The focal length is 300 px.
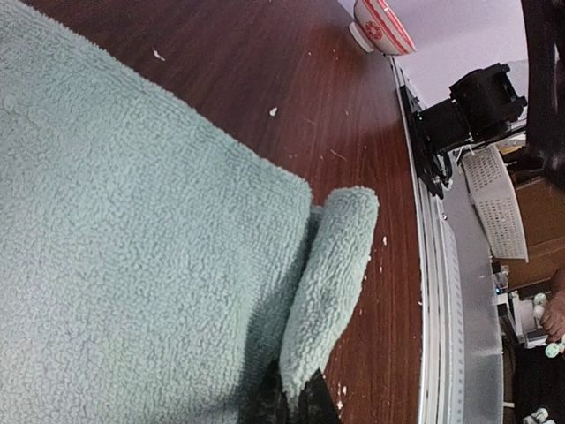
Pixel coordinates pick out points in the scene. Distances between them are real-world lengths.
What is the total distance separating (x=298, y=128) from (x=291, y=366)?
0.132 m

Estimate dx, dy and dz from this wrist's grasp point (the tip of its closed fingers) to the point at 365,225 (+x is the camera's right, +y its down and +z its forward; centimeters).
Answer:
(2.7, -5.1, 1.3)

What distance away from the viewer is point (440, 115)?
342mm

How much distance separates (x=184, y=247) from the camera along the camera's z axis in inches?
3.24

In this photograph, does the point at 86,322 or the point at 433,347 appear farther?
the point at 433,347

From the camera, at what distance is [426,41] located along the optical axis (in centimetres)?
45.7

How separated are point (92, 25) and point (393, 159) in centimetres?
26.3

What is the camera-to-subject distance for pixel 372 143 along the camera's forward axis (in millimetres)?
248

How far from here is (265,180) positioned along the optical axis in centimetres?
10.8

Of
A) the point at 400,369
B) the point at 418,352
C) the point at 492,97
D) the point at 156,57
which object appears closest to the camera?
the point at 156,57

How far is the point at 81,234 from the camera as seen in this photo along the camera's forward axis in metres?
0.062

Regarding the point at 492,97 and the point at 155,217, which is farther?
the point at 492,97

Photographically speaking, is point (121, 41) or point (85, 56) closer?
point (85, 56)

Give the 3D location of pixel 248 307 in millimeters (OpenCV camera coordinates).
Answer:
(-13, 27, 90)

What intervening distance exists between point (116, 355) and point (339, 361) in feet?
0.345

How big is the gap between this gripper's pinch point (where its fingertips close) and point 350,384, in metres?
0.058

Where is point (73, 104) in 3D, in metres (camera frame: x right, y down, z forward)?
(-0.063, -0.034, 0.066)

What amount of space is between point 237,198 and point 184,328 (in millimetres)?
46

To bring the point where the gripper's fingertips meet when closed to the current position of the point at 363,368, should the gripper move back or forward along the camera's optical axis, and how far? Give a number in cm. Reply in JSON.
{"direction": "forward", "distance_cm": 5.1}

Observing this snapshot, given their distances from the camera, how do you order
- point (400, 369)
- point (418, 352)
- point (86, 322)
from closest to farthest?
point (86, 322) → point (400, 369) → point (418, 352)

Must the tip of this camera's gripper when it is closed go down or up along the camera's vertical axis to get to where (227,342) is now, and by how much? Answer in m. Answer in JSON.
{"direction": "up", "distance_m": 0.017}

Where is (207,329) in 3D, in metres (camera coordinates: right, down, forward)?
(-0.024, 0.031, 0.079)

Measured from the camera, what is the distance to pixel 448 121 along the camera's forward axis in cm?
33.5

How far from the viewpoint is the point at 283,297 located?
0.098m

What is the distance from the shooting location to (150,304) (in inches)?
2.79

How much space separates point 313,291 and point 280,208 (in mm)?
33
